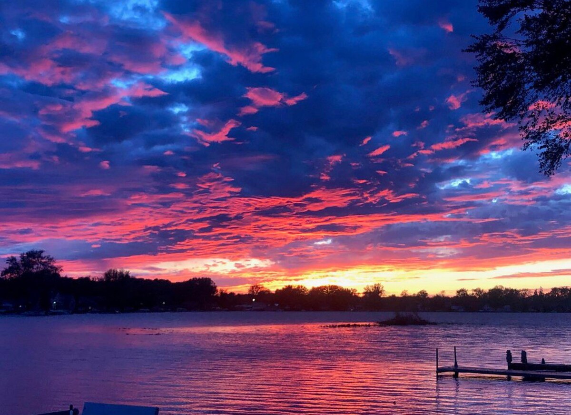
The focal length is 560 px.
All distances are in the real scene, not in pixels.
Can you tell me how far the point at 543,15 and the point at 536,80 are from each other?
5.98 feet

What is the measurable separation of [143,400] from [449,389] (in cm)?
2025

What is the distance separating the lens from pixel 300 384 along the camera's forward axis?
40.8 m

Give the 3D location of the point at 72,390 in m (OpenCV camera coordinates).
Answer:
(-14.61, 12.52, 38.09)

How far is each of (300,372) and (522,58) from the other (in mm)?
37433

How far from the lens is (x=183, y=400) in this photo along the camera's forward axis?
32844mm

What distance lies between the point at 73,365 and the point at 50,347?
28.5 meters

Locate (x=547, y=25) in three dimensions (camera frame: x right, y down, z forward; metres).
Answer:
(7.52, -5.22, 15.95)

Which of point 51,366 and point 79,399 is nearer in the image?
point 79,399

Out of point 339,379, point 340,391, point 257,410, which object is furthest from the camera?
point 339,379

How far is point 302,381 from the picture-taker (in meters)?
42.2

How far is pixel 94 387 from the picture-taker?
39094 millimetres

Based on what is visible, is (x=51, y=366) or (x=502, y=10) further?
(x=51, y=366)

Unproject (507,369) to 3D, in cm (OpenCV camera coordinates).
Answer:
(2043, 1490, 5134)

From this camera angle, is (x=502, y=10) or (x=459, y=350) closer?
(x=502, y=10)

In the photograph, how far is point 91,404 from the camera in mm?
13008

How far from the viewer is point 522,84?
17016 mm

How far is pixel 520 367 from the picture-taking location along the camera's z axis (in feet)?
153

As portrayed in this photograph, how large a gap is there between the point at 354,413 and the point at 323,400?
4.57 meters

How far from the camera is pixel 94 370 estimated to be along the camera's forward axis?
5066 centimetres

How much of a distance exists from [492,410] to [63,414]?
23.3 metres

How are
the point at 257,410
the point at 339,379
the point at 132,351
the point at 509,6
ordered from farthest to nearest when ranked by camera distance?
the point at 132,351, the point at 339,379, the point at 257,410, the point at 509,6

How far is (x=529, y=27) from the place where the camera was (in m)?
16.4
